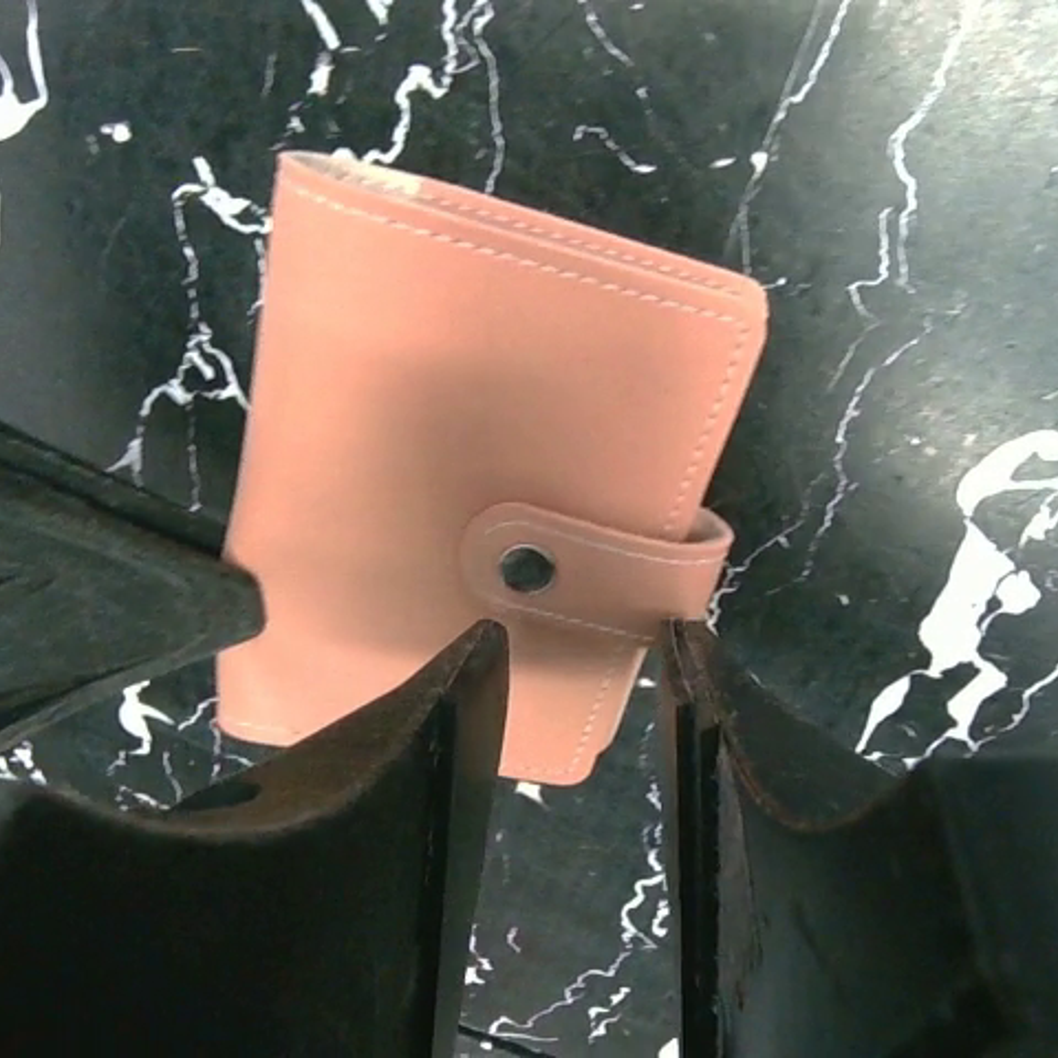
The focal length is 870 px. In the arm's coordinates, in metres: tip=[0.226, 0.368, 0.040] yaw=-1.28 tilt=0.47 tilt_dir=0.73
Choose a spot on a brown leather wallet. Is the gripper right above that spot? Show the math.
Brown leather wallet: pixel (501, 386)
Spot straight below the gripper: (583, 627)
Offset right in the picture ~ -0.012 m
Offset up in the picture ~ 0.043 m
Picture right, in the arm's axes = (cos(yaw), sin(yaw)) = (cos(-1.28), sin(-1.28)) = (0.287, -0.958)
Picture up, in the arm's axes = (-sin(yaw), cos(yaw)) = (0.958, 0.287)
Move = offset right * picture right + offset up * picture up = -0.012 * (0.287, -0.958) + 0.043 * (0.958, 0.287) = (0.038, 0.024) m
Goal = tip + move = (0.226, 0.368) + (0.038, 0.024) = (0.264, 0.392) m
Length of the move = sqrt(0.038**2 + 0.024**2) = 0.045 m
Lined up (within 0.02 m)? 0.045 >= 0.02, so no
